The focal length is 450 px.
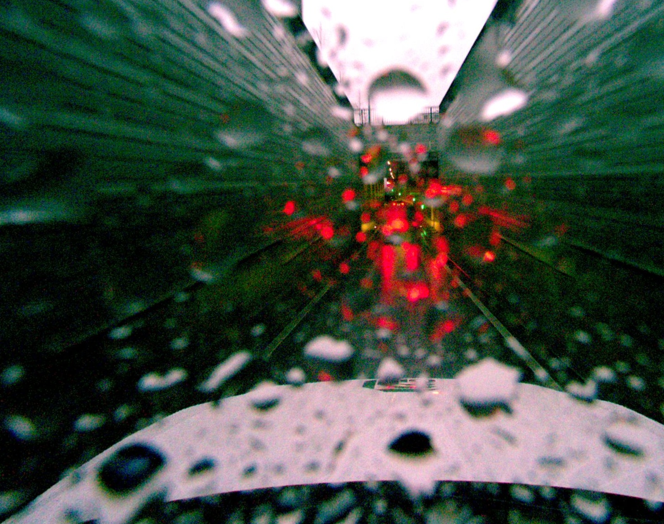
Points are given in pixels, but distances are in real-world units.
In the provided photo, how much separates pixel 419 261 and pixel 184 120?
17147 mm

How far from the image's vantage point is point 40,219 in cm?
309

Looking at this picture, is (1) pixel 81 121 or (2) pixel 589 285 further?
(2) pixel 589 285

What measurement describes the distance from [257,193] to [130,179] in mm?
3450

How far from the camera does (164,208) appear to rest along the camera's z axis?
15.0 ft

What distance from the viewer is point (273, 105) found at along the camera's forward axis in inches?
331

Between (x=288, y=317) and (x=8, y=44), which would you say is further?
(x=288, y=317)

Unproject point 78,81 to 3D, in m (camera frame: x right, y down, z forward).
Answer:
(-1.78, -1.28, 3.32)

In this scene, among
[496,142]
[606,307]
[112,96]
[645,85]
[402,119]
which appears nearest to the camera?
[112,96]

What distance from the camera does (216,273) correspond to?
583 centimetres

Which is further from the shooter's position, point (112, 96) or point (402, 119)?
point (402, 119)

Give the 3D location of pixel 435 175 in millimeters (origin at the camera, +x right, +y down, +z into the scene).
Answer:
(6488, -5281, 26774)

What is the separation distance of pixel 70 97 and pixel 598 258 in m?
5.90

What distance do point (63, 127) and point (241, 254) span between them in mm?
3514

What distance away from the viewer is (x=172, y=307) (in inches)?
189

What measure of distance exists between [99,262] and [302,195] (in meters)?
7.34

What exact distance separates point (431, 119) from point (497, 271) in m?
18.0

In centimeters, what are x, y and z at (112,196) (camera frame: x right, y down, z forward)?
(-172, -53, 378)

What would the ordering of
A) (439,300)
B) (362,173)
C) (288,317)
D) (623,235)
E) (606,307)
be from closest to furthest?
(623,235) → (606,307) → (288,317) → (439,300) → (362,173)

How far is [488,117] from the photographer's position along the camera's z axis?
11.5 meters

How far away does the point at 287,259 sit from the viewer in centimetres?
939

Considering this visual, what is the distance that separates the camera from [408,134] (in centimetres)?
2637

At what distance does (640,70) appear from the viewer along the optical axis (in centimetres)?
404
